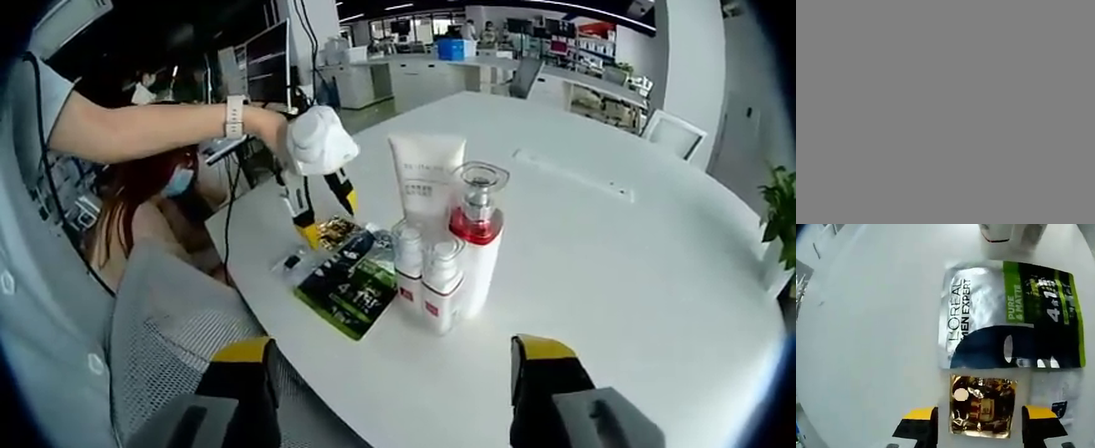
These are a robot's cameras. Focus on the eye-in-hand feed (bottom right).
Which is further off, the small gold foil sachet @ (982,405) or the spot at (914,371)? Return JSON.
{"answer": "spot at (914,371)"}
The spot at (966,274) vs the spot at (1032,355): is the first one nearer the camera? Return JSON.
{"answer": false}
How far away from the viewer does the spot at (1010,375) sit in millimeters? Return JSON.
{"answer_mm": 109}
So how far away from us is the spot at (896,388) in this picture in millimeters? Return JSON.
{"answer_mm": 139}
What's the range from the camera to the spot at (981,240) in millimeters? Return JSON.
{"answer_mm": 141}
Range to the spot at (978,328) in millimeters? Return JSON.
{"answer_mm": 122}
